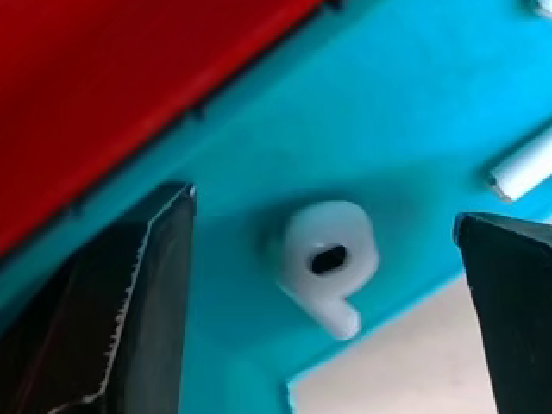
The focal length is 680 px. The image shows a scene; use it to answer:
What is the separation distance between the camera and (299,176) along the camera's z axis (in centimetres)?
9.9

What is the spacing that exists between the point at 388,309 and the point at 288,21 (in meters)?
0.069

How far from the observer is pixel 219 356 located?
0.119 m

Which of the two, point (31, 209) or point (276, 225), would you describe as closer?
point (31, 209)

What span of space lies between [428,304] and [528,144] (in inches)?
1.38

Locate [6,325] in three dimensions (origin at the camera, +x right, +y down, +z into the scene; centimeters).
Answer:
(-2.9, 1.3, 7.4)

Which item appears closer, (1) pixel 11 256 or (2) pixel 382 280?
(1) pixel 11 256

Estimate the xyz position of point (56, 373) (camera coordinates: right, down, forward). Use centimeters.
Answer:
(-2.0, 1.5, 6.4)

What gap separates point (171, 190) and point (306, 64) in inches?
1.27

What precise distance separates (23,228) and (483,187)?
7.0cm

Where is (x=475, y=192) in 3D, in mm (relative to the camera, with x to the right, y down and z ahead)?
(32, -2, 108)

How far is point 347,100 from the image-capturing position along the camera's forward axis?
0.093m

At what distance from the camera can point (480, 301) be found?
0.103 meters

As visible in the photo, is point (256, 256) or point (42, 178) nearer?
point (42, 178)

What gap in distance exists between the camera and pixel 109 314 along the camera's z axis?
0.070 metres

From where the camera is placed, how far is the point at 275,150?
0.313 feet

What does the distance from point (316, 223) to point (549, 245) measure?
0.109 feet

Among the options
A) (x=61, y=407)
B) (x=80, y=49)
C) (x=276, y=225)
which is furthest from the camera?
(x=276, y=225)

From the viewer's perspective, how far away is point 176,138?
0.225 feet

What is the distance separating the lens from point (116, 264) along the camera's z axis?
0.252ft

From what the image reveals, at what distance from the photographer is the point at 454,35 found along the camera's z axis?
0.090m

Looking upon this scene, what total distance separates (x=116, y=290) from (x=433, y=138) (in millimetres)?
52

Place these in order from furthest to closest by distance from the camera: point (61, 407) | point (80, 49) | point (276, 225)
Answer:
point (276, 225), point (80, 49), point (61, 407)
